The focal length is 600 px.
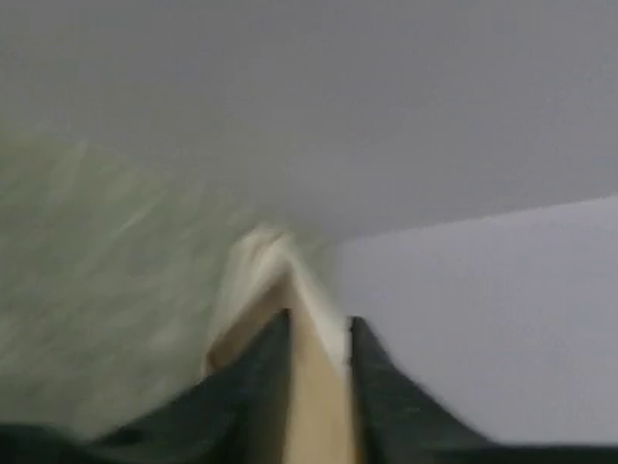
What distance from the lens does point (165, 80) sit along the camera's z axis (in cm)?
43.8

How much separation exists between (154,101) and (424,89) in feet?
0.694

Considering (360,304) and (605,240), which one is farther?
(360,304)

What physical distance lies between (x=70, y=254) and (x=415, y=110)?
31.3 cm

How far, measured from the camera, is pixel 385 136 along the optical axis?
56.4 centimetres

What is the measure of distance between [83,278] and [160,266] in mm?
98

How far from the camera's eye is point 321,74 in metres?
0.446

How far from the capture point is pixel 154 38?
1.279 feet

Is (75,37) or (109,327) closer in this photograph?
(75,37)

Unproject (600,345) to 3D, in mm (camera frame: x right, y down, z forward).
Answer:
(380, 148, 749)

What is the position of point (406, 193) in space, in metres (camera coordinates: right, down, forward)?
(0.121, -0.048, 0.734)

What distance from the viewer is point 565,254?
791 mm

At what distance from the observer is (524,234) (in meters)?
0.823

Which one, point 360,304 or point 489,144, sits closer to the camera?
point 489,144

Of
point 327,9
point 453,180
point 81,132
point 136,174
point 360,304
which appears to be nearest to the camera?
point 327,9

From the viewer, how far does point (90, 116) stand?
19.08 inches

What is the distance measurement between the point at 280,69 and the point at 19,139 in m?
0.212

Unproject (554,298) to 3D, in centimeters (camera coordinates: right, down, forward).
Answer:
(33.3, 9.0, 78.7)

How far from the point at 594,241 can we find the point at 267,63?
556 mm

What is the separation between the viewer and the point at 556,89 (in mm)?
490

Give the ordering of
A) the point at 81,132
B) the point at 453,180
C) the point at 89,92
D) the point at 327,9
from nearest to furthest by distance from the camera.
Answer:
the point at 327,9 < the point at 89,92 < the point at 81,132 < the point at 453,180

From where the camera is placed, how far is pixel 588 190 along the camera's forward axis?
2.466 ft

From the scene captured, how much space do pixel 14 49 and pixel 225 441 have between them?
38.7cm
